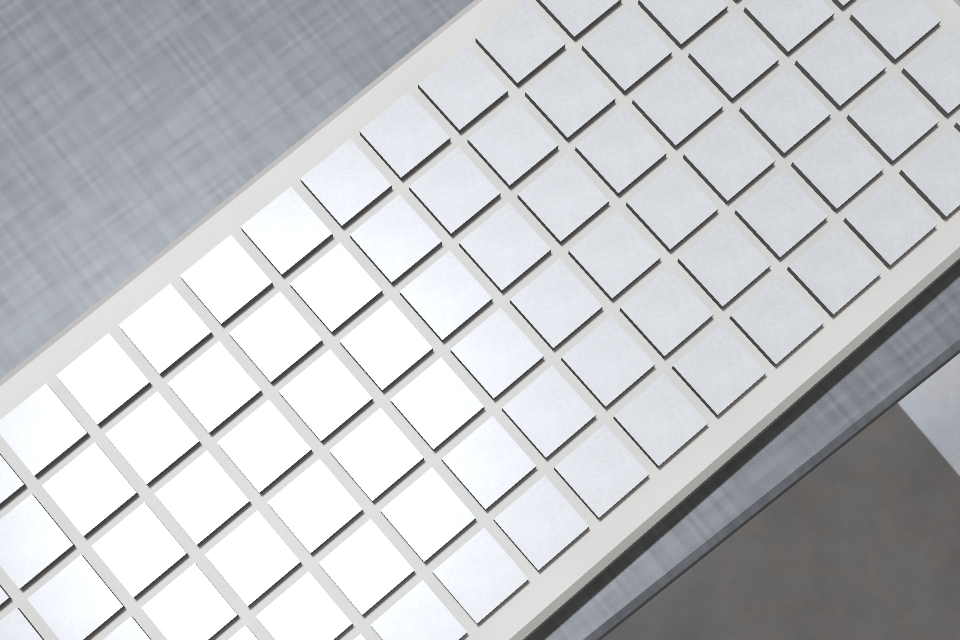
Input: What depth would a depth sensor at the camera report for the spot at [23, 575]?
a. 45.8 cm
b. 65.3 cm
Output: a. 45.8 cm
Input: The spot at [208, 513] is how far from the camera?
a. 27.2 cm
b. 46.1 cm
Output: b. 46.1 cm
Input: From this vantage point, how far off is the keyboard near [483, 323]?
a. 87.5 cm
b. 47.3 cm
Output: b. 47.3 cm
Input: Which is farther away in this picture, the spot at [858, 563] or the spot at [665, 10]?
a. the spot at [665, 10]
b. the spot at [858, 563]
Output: b. the spot at [858, 563]
